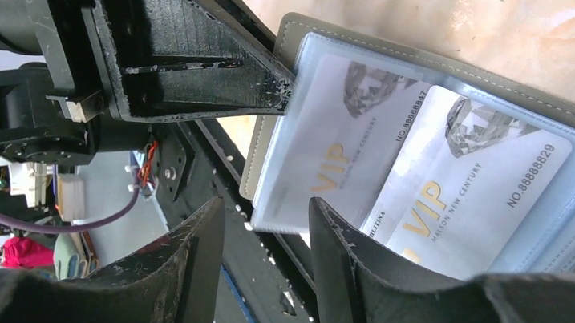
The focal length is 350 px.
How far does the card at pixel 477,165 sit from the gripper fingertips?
8.4 centimetres
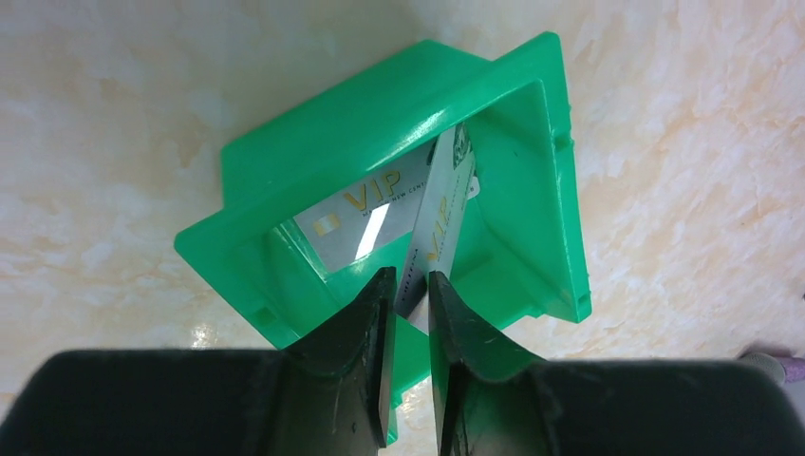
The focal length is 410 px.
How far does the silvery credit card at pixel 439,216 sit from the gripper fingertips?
2.6 centimetres
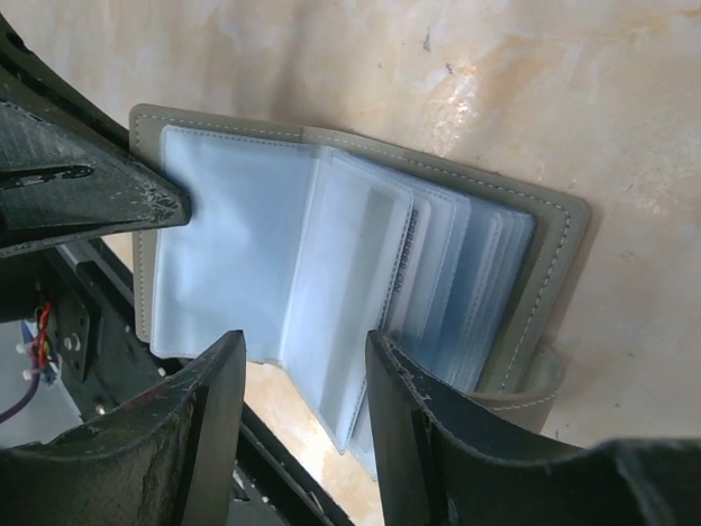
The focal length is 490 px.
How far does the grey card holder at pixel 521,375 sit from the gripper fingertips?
6.4 centimetres
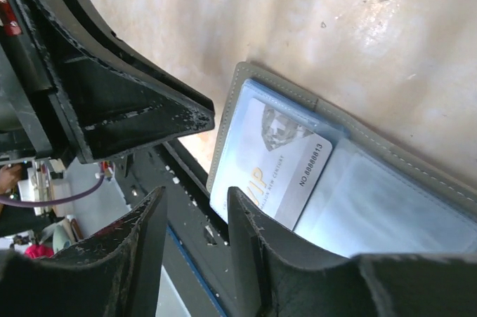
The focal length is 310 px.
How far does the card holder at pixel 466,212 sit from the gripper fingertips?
10.6 centimetres
